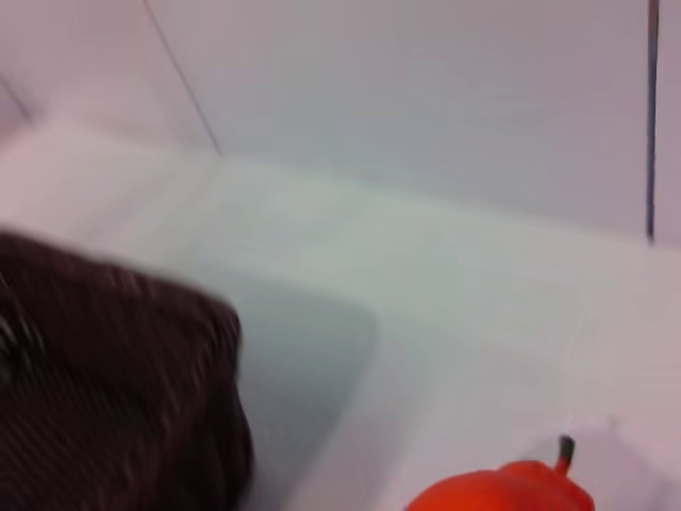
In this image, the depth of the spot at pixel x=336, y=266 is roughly 553 millimeters.
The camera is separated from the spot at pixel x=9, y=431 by 505 millimeters.
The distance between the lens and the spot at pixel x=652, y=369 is 426 millimeters.
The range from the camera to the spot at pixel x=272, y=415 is 470 millimeters.
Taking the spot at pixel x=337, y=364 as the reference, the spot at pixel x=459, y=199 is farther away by 76 millimeters.
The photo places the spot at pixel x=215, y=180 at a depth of 677 millimeters.
